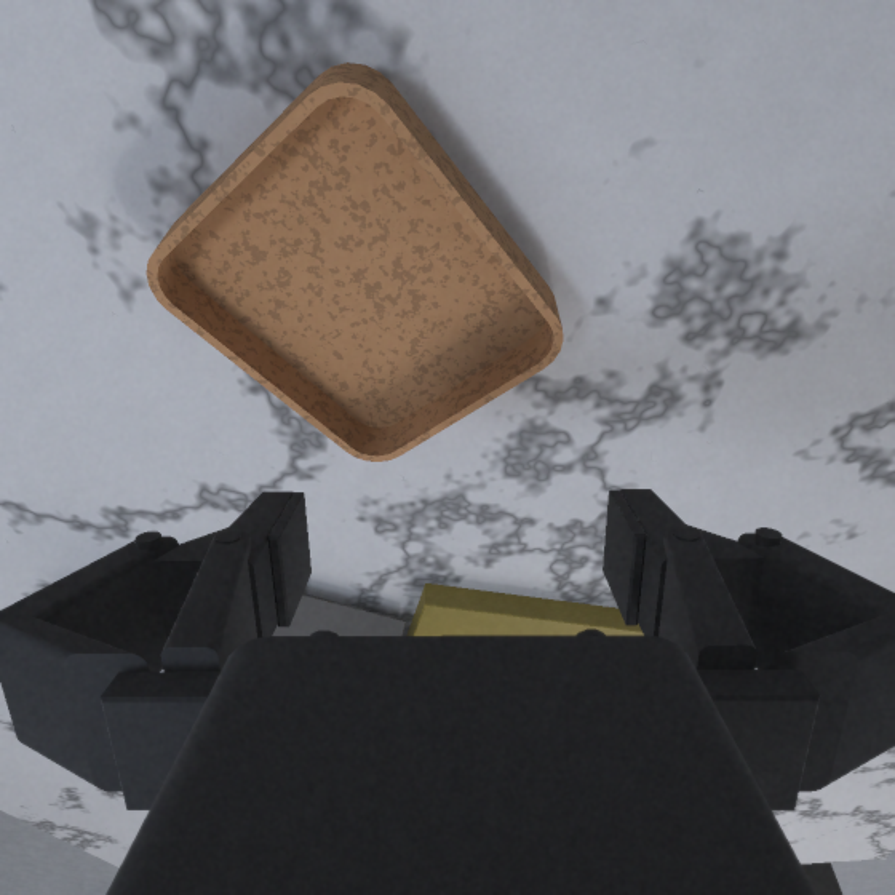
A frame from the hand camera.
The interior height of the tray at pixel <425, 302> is 0.6 in.
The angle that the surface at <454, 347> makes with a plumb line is 90 degrees.
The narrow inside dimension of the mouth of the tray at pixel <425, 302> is 3.4 in.
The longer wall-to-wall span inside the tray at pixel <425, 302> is 3.9 in.
